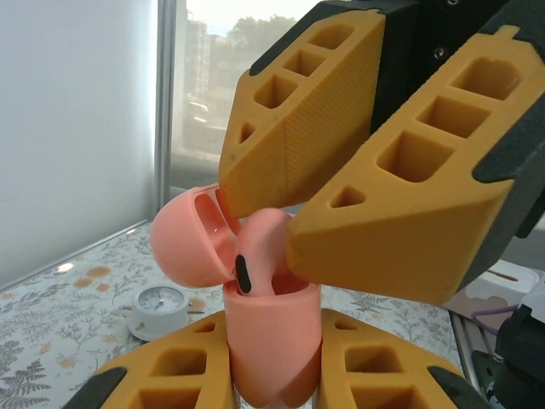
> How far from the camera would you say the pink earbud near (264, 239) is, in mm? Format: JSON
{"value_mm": 69}
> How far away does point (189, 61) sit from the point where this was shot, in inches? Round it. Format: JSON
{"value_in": 33}
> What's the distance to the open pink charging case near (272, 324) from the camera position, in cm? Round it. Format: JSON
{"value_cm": 6}
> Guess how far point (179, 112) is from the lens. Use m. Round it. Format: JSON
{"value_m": 0.89}
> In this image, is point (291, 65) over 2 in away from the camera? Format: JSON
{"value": true}
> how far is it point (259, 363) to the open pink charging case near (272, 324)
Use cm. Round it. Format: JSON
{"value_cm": 1}
